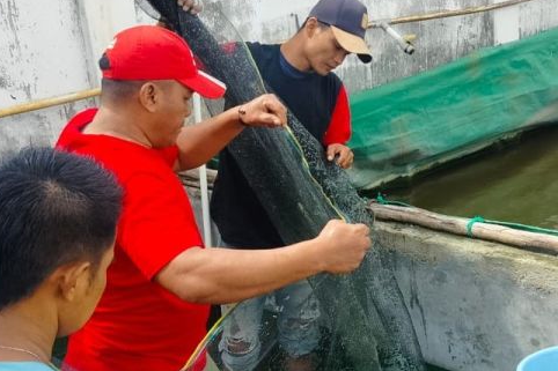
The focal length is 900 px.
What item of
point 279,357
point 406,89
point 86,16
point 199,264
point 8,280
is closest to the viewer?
point 8,280

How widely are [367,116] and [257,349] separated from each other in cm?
431

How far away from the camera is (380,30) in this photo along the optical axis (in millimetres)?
7799

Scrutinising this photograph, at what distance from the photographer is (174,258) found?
2365 millimetres

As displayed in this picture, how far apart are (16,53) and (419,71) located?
12.6 ft

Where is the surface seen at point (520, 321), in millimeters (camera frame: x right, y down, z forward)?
(1121, 635, 4106)

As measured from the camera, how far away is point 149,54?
8.40 feet

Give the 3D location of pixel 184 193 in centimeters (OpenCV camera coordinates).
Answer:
(-27, 2, 261)

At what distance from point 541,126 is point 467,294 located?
5.07 meters

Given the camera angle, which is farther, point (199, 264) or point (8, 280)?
point (199, 264)

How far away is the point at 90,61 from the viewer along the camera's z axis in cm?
593

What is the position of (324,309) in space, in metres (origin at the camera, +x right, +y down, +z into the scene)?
(0.16, 0.44, 3.19)

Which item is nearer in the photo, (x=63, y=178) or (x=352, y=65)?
(x=63, y=178)

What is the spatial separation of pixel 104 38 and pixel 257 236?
2.57 metres

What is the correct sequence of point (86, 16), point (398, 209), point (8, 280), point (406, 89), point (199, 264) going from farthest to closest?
1. point (406, 89)
2. point (86, 16)
3. point (398, 209)
4. point (199, 264)
5. point (8, 280)

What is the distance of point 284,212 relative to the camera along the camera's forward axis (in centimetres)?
353

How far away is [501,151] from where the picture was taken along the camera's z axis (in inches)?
340

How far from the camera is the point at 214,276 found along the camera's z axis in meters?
2.33

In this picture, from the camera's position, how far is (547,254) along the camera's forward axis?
4.02 meters

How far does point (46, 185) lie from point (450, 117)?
6.77 meters

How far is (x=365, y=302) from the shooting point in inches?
127

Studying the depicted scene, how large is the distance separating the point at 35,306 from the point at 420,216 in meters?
3.21

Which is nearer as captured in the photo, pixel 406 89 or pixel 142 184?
pixel 142 184
